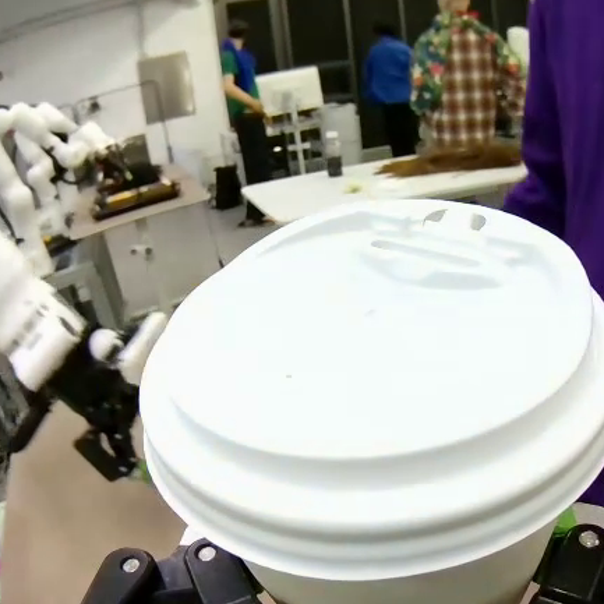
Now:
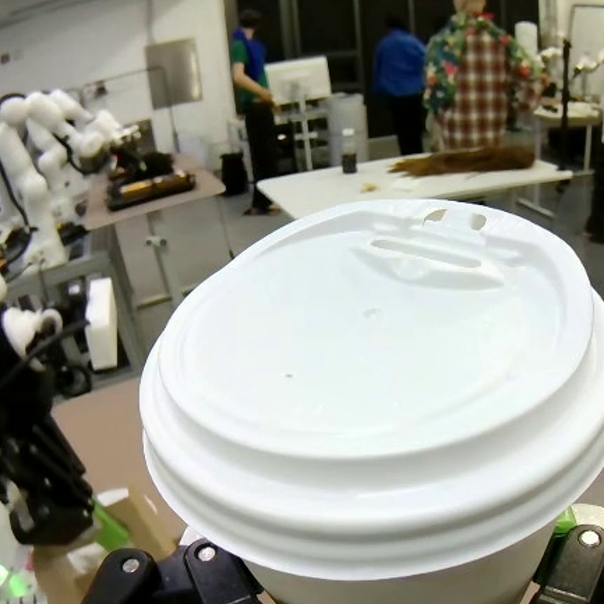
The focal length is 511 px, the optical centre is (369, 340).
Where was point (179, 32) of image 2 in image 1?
[171, 46]
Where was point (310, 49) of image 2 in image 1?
[302, 60]
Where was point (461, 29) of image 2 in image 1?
[445, 29]
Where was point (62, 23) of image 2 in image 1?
[54, 39]
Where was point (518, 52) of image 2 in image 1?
[504, 49]
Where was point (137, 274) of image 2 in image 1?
[129, 286]
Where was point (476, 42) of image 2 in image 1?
[461, 41]
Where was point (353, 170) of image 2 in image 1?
[339, 173]
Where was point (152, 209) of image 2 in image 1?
[137, 217]
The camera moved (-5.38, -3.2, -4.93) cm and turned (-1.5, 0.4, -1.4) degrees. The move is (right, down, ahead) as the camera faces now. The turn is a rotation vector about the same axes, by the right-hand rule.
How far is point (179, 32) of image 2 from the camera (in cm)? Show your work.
Same point in image 1: (171, 46)
Lens distortion: too large to triangulate
Depth ≈ 491.1 cm
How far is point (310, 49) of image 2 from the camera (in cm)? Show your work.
Same point in image 1: (302, 60)
Lens distortion: too large to triangulate
Depth ≈ 560.5 cm
